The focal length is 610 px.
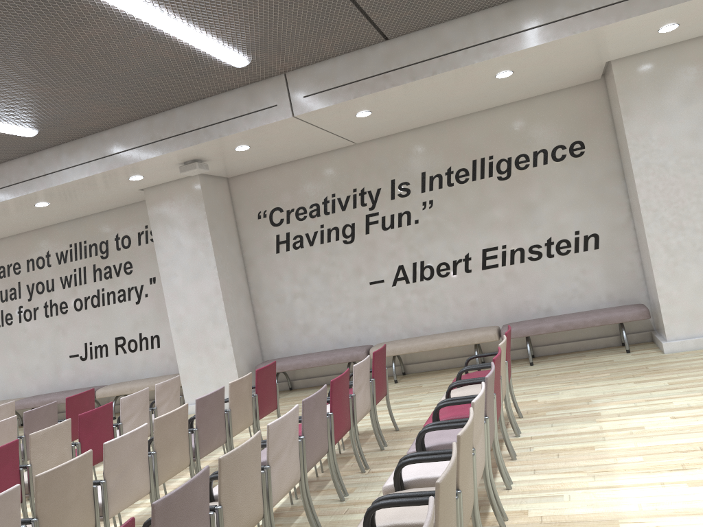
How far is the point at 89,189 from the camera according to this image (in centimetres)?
858

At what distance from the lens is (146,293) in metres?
10.4

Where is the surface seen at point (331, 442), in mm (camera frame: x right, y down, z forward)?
(-155, 1364, 4657)

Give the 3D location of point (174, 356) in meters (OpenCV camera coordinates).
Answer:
(-3.01, 1.57, 10.33)

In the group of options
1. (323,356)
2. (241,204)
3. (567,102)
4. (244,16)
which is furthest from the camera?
(241,204)

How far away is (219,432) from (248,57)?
3670 millimetres

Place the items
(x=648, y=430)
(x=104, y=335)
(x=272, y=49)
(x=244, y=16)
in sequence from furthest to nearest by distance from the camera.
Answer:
(x=104, y=335) → (x=272, y=49) → (x=244, y=16) → (x=648, y=430)

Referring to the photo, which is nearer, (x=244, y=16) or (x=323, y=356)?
(x=244, y=16)

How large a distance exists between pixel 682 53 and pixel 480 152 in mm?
2664

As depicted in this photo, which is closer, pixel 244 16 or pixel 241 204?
pixel 244 16

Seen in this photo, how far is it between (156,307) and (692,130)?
27.3 feet

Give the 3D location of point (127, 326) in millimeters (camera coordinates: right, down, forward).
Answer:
(-3901, 1095, 10596)

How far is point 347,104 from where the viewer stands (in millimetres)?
6787

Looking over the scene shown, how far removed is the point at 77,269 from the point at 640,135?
9225 mm

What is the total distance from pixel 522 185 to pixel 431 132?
4.91 ft

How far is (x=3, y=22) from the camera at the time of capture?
4.53 m

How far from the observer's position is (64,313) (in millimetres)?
11004

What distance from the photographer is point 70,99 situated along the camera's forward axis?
6.35 metres

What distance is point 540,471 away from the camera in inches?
173

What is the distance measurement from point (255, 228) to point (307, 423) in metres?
5.90

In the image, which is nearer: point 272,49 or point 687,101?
point 272,49

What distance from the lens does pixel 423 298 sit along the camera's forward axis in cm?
892

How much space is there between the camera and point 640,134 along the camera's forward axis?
7.14 metres
